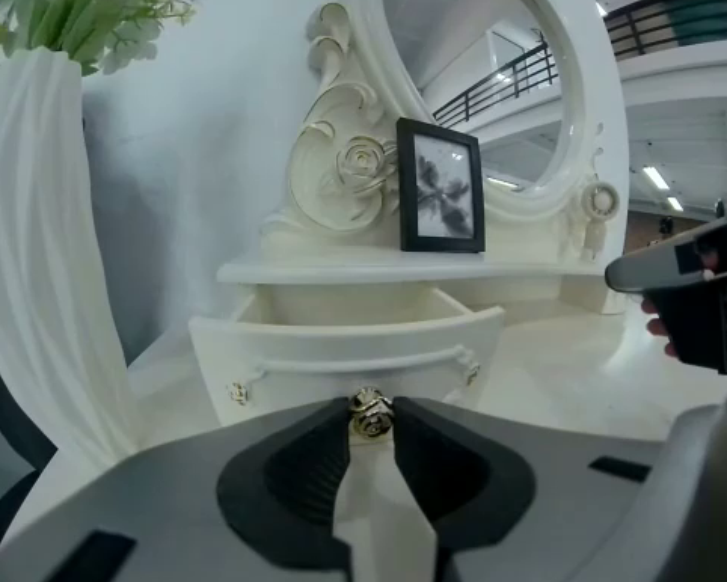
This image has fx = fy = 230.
Operator: Along the optical axis, what's the offset from the spot at pixel x=465, y=172 to the spot at pixel x=552, y=154? Tell me briefly.
Robot: The spot at pixel x=552, y=154 sits 11.1 cm further back.
Operator: How far is the little metal knob located at x=371, y=410 from where the picture was taken? Tell me briefly.
Robot: Somewhere near 10.1 cm.
Operator: am i right that the spot at pixel x=325, y=80 is further from camera than the spot at pixel x=528, y=214
Robot: Nope.
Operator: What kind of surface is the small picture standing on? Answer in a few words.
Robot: A white vanity shelf
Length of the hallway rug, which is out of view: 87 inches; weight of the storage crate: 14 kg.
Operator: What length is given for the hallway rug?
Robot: The hallway rug is given as 87 inches long.
Operator: Compare the spot at pixel x=496, y=407 with the spot at pixel x=343, y=404: which one is closer to the camera? Tell me briefly.
Robot: Pretty sure it's the spot at pixel x=343, y=404.
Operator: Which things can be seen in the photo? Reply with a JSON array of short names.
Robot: ["white vanity", "open drawer", "drawer knob", "mirror", "black picture frame", "white vase", "green plant", "gripper"]
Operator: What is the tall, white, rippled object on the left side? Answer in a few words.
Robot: A white vase
